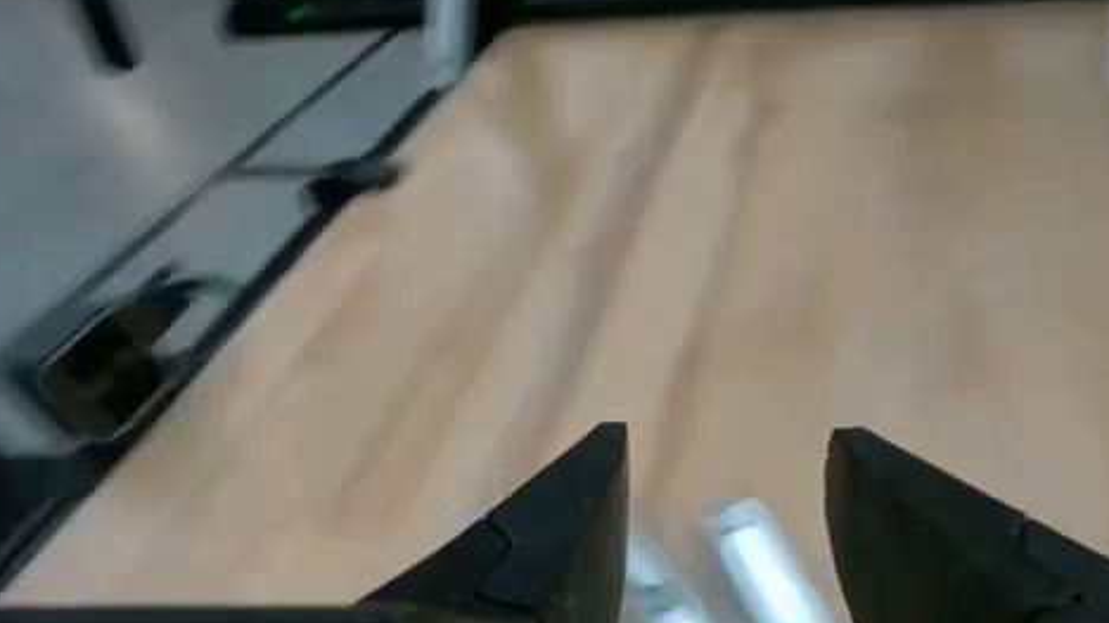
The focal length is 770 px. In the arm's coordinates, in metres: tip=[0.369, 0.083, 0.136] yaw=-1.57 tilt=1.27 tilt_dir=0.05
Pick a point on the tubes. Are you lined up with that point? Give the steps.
Tubes: pixel (759, 583)
Where the gripper would land if lowered straight down: below the picture
Error right in the picture ≈ 0.003 m
Error up in the picture ≈ 0.056 m
Picture right, in the arm's axes = (cos(yaw), sin(yaw)) = (cos(-1.57), sin(-1.57)) = (0.001, -1.000)
Picture up, in the arm's axes = (-sin(yaw), cos(yaw)) = (1.000, 0.001)
Move = error right × picture right + error up × picture up = 0.003 × (0.001, -1.000) + 0.056 × (1.000, 0.001) = (0.056, -0.003) m
Target = tip + move = (0.369, 0.083) + (0.056, -0.003) = (0.425, 0.080) m
Length of the move = √(0.056² + (-0.003)²) = 0.056 m
Lined up (within 0.02 m)? 0.056 ≥ 0.02, so no
